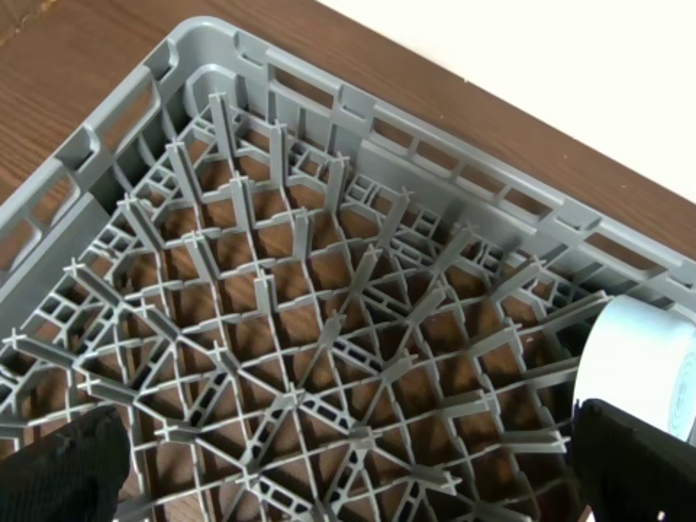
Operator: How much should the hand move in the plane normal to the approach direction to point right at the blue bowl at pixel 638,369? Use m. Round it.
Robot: right by 0.19m, down by 0.12m
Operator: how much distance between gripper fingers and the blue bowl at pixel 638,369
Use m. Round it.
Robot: 0.28m
